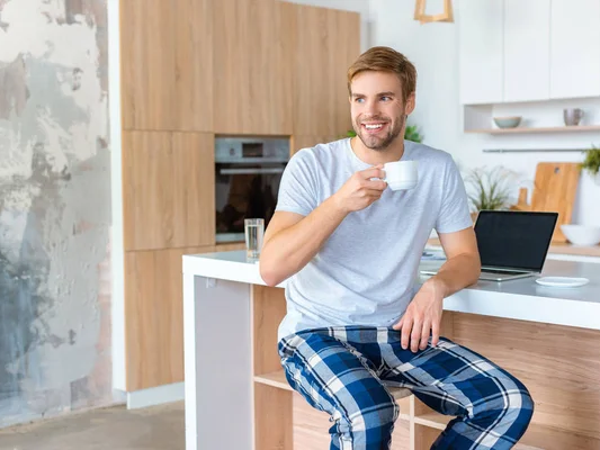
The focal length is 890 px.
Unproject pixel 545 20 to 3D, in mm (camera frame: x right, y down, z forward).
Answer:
(1310, -1090, 4720)

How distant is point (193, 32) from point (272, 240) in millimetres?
2840

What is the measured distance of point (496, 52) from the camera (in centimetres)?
497

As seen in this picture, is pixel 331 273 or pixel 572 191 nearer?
pixel 331 273

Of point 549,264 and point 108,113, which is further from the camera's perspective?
point 108,113

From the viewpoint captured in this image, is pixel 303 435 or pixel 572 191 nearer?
pixel 303 435

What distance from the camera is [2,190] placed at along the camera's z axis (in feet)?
14.0

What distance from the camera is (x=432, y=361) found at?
7.21 ft

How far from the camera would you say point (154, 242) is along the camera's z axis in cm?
466

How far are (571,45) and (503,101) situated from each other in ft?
1.68

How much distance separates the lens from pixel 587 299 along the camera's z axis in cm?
203

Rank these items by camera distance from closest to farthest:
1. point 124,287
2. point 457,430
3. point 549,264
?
point 457,430
point 549,264
point 124,287

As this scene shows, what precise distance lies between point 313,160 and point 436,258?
0.74m

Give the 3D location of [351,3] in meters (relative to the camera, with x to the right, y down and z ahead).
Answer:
(0.33, -1.42, 5.69)

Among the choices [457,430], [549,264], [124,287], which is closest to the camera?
[457,430]

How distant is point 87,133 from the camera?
454 cm

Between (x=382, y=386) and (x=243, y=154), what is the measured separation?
3.16 metres

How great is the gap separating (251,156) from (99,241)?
1029 mm

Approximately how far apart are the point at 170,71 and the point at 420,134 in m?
1.76

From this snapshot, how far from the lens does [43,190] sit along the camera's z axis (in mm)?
4389

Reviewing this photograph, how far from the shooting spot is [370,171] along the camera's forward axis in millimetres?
2044

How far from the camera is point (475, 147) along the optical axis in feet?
17.7

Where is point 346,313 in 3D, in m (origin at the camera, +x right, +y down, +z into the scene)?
(0.12, 0.22, 2.23)
